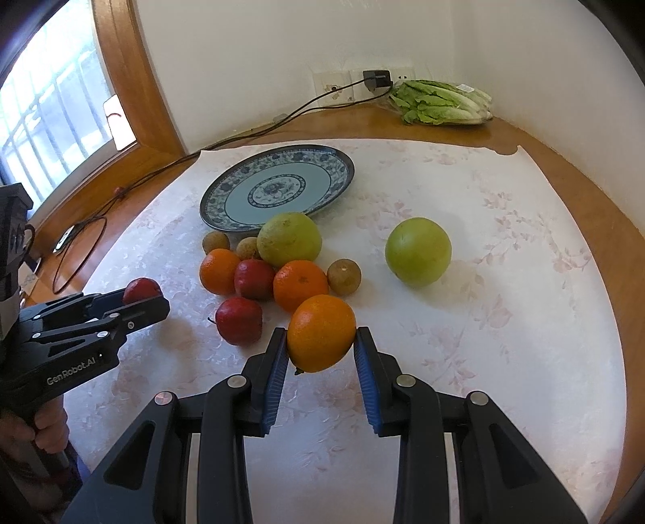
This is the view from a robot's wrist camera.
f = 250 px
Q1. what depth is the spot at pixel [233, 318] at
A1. 14.3 cm

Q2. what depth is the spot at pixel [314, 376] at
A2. 14.0 cm

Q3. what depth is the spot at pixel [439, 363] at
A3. 13.1 cm

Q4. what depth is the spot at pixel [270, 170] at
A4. 30.1 cm

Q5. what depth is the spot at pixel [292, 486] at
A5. 9.8 cm

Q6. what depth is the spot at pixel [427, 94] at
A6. 35.3 cm

